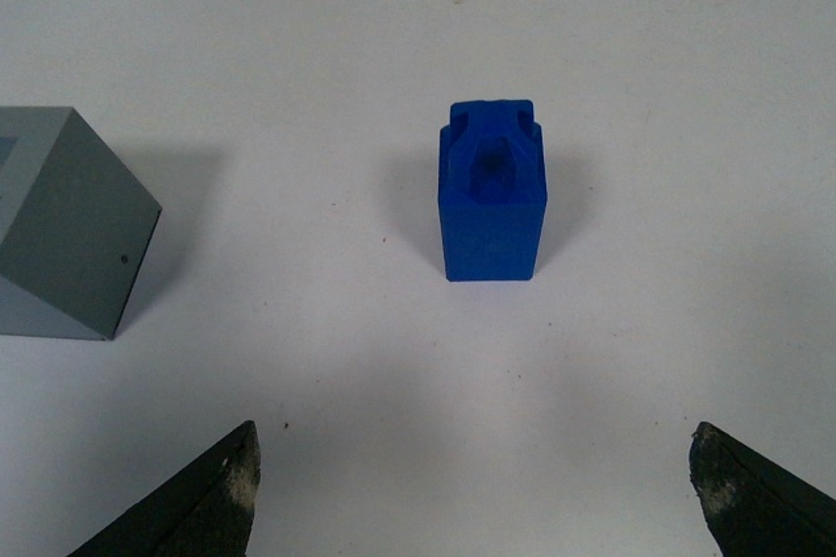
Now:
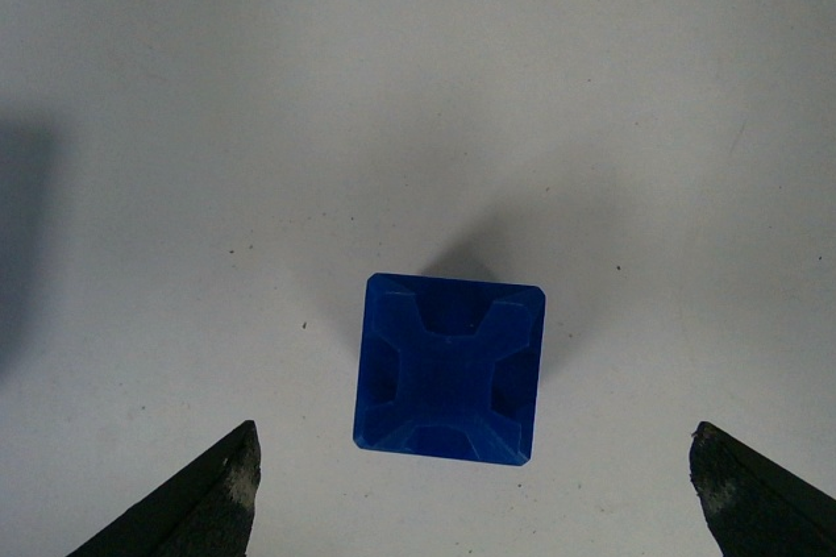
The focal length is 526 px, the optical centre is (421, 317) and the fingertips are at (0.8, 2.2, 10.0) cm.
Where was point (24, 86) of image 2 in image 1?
[206, 135]
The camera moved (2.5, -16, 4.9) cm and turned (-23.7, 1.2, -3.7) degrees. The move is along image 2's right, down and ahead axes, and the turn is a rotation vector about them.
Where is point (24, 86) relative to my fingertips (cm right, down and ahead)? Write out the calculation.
In image 1: (206, 135)
Lens distortion: small
With the camera's turn undone = (206, 135) rotated by (23.7, -1.2, 3.7) degrees = (151, -195)
Disparity in y = -195 − 86 = -281 px
Pixels from centre = -195 − 317 = -512 px
Depth = (focal length × move down − pixels from centre × move ahead) / disparity = (526 × (-16) − (-512) × 4.9) / (-281) = (-8416 − (-2508.8)) / (-281) = -5907.2 / (-281) = 21.0 cm
Right of the camera ≈ -16.1 cm
Down from the camera ≈ -9.3 cm
Offset = (right, down, depth) − fingertips = (-16.1, -9.3, 21.0) − (0.8, 2.2, 10.0) = (-16.9, -11.5, 11.0) cm
If I closed now, would that point be between the fingertips? no
